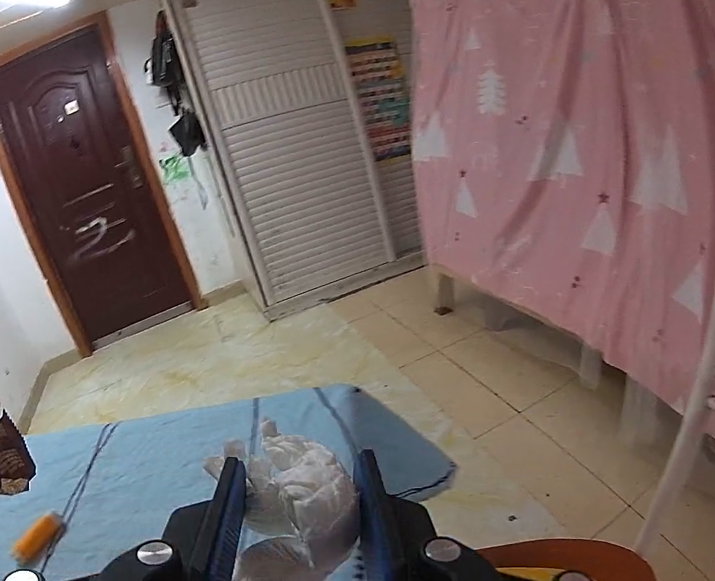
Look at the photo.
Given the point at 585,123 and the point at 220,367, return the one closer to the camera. The point at 585,123
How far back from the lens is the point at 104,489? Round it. 31 centimetres
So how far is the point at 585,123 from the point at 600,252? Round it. 38 centimetres
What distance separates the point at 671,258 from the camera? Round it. 94 centimetres
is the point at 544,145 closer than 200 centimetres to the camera Yep
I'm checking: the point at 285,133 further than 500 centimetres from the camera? Nope
